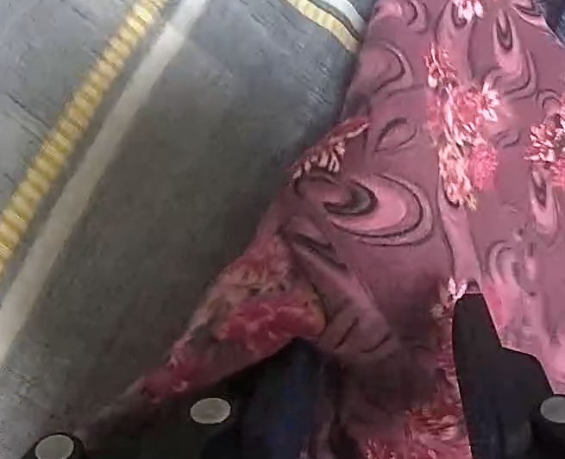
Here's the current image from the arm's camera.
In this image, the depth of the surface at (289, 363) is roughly 0.097 m.
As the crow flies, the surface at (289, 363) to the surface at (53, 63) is 0.096 m.
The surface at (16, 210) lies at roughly 0.121 m from the camera.
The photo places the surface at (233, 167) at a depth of 0.149 m.
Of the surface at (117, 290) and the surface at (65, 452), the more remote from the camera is the surface at (117, 290).
